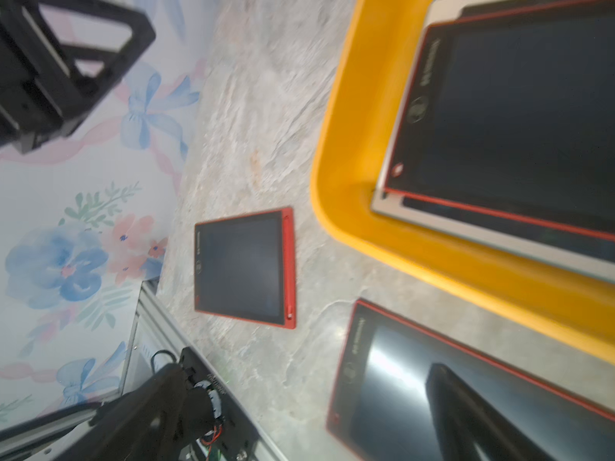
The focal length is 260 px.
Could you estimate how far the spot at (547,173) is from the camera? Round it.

Around 18 cm.

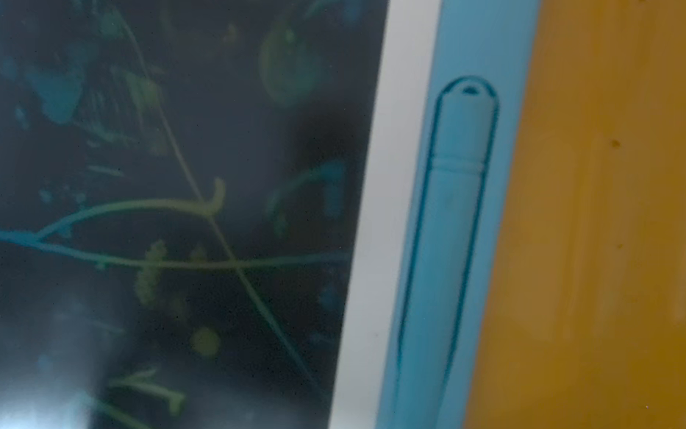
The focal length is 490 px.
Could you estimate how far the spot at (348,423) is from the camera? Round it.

Around 9 cm.

